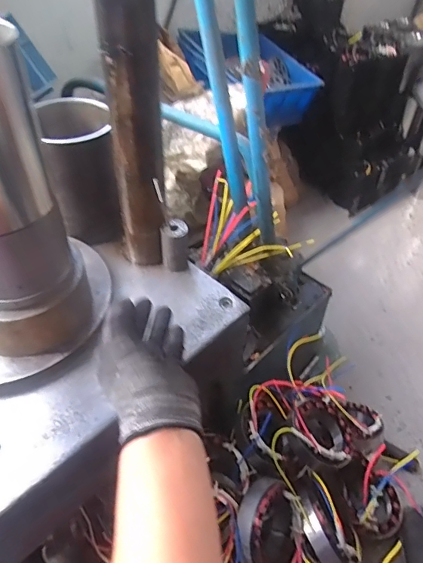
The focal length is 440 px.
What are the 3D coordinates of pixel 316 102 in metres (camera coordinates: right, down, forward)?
(0.335, -0.569, 1.363)

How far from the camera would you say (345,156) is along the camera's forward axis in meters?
1.407

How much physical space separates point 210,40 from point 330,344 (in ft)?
2.575

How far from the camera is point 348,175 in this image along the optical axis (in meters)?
1.419

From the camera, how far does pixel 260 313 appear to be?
0.828 m

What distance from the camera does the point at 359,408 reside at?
0.933 meters

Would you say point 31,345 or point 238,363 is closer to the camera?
point 31,345

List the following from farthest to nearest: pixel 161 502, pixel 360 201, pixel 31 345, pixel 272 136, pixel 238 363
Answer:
pixel 360 201 → pixel 272 136 → pixel 238 363 → pixel 31 345 → pixel 161 502

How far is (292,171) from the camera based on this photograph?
1480 mm

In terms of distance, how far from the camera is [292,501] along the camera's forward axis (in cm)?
66.4

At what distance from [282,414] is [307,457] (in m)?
0.085

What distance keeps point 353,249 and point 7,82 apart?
1.134 meters

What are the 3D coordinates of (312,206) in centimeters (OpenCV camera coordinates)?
(34.2, -25.4, 147.5)

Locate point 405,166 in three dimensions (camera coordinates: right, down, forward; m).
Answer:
(0.686, -0.408, 1.520)

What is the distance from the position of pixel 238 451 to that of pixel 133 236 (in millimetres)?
391

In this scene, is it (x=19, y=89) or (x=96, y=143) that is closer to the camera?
(x=19, y=89)

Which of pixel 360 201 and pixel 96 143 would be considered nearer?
pixel 96 143

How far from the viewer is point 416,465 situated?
2.972 feet

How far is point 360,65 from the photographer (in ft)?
4.409

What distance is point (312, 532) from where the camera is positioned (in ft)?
2.196

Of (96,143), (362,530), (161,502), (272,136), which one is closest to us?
(161,502)

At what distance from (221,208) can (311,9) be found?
3.458 feet

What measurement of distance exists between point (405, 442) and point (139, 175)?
2.632ft
